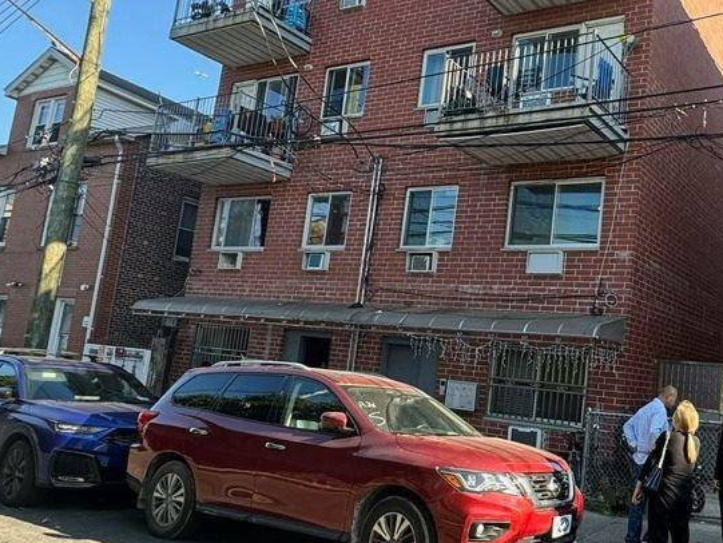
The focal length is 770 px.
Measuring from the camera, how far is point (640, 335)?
467 inches

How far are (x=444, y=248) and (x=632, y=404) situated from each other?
4778mm

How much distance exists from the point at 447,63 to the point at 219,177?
624 cm

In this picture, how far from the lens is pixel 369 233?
1579cm

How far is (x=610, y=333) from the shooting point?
11.1 metres

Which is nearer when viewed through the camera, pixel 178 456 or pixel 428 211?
pixel 178 456

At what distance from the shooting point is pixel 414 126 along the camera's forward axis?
15556 millimetres

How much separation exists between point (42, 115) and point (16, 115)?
1520mm

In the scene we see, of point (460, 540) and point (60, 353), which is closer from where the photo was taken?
point (460, 540)

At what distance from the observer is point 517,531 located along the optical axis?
6.08 metres

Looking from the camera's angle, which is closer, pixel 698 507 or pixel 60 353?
pixel 698 507

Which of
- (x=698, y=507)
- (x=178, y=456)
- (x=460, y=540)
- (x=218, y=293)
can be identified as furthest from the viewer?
(x=218, y=293)

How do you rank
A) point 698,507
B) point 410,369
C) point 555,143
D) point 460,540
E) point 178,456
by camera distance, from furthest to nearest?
point 410,369 > point 555,143 > point 178,456 > point 698,507 > point 460,540

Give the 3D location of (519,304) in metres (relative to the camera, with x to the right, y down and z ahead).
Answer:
(2.78, 0.56, 13.04)

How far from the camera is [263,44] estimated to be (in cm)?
1863

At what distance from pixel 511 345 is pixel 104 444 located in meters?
6.30

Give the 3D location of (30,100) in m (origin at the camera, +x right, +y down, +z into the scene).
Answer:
(-9.58, -5.19, 27.04)

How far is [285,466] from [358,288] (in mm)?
8518

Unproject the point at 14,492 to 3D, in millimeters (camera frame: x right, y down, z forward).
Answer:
(-3741, 2529, 9988)

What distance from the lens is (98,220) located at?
71.9 ft

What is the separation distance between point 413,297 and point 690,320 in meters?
5.31

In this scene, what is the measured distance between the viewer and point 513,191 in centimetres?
1382

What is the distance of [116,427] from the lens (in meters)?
9.89
